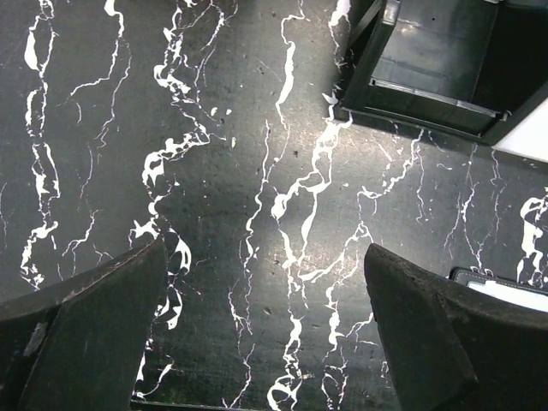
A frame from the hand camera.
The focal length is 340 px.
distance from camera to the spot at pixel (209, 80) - 0.262 meters
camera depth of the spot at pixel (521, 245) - 0.288 meters
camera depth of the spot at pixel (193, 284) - 0.280 meters
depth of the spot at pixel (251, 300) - 0.284 meters
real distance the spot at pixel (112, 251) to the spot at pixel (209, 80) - 0.159 meters
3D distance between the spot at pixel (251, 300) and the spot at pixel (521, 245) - 0.239 meters
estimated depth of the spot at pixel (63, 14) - 0.253 meters
